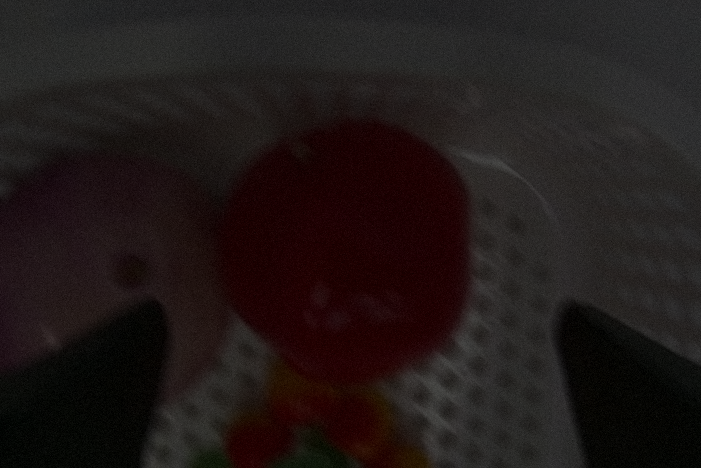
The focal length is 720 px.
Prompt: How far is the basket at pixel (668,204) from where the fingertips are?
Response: Distance from the fingertips to the basket at pixel (668,204): 3.9 inches.

